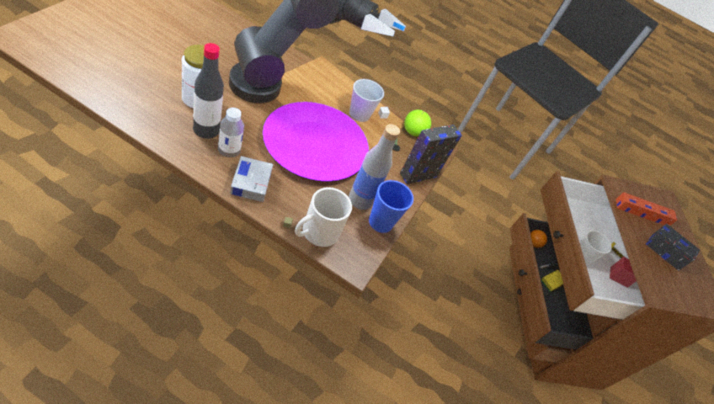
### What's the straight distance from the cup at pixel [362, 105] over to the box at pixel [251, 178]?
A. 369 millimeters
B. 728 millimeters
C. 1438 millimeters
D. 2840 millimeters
A. 369 millimeters

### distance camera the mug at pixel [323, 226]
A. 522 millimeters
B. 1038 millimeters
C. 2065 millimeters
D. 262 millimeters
B. 1038 millimeters

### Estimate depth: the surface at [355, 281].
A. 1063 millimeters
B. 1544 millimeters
A. 1063 millimeters

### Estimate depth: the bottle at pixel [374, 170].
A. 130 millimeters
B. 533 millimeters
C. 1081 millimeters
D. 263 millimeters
C. 1081 millimeters

